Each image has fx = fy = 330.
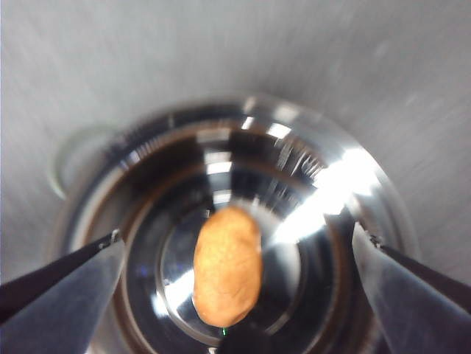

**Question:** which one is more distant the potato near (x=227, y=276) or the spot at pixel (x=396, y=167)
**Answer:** the spot at pixel (x=396, y=167)

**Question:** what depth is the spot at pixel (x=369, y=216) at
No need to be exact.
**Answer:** roughly 24 cm

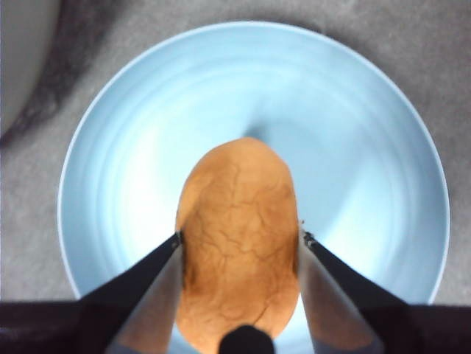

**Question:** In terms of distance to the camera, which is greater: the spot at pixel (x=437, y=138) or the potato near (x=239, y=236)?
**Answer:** the spot at pixel (x=437, y=138)

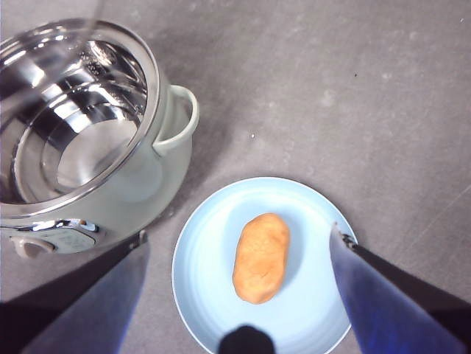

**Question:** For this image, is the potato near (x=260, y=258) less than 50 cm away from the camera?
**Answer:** yes

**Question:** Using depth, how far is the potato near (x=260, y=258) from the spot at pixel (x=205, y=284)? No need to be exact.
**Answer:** roughly 9 cm

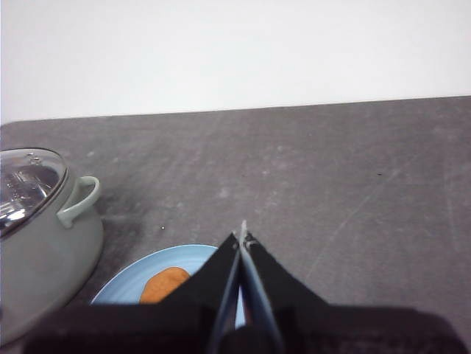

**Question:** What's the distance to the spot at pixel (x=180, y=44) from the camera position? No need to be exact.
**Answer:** roughly 77 cm

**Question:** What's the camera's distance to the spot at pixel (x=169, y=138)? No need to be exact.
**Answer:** roughly 74 cm

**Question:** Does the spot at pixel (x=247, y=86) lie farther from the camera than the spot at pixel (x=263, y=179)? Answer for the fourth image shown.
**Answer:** yes

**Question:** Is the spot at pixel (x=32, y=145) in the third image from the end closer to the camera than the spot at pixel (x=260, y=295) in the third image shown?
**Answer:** yes

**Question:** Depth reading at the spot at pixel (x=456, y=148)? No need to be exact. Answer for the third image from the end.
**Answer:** roughly 18 cm

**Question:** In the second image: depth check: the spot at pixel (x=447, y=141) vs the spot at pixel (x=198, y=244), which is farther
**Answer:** the spot at pixel (x=447, y=141)

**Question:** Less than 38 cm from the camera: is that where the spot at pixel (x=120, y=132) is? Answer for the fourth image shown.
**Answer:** no

